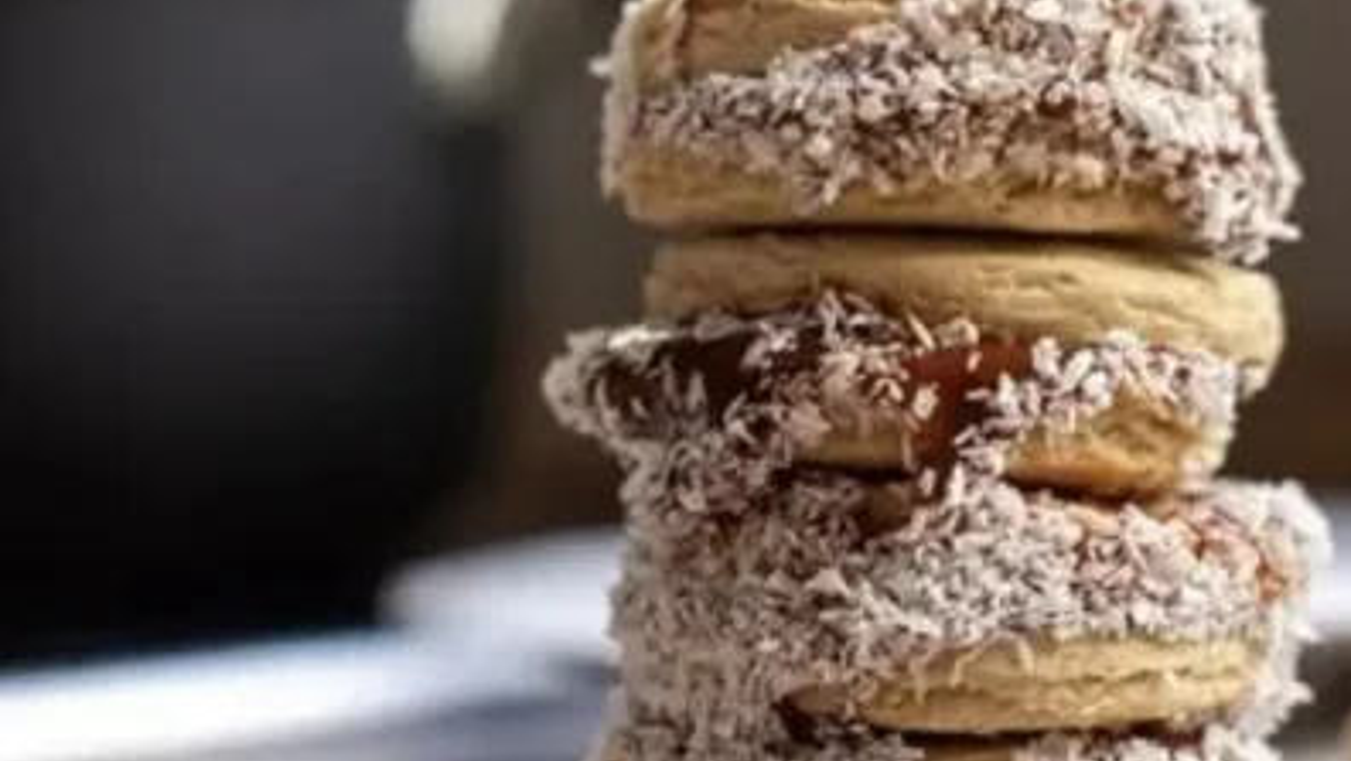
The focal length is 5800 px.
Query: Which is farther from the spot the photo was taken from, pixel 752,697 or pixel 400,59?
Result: pixel 400,59
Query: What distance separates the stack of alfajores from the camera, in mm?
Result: 481
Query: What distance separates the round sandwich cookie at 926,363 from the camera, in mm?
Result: 481
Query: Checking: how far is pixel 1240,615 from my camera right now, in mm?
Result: 496
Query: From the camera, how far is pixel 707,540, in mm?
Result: 494
